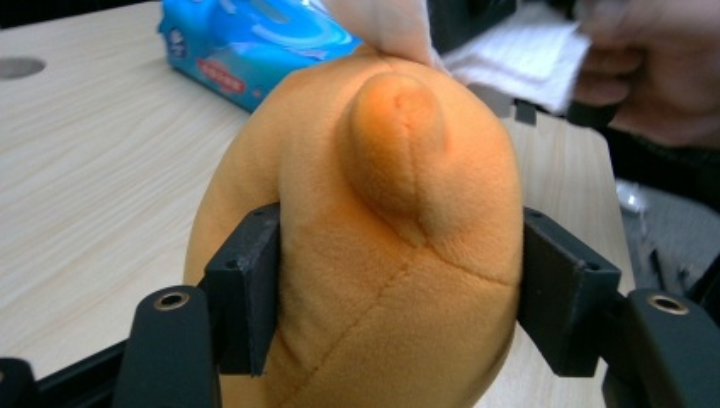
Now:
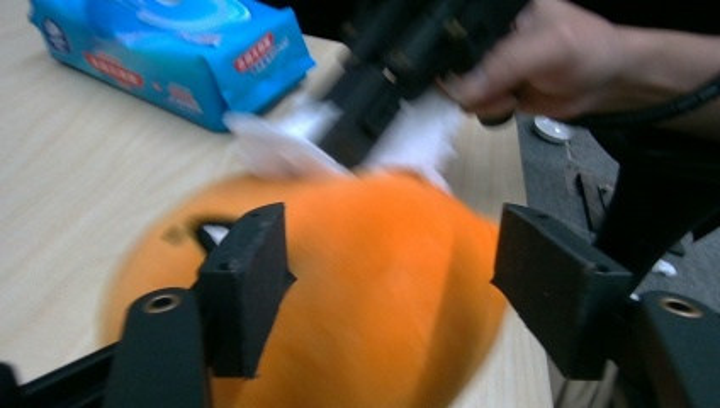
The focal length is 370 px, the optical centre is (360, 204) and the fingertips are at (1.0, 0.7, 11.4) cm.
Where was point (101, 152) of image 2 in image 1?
[195, 149]
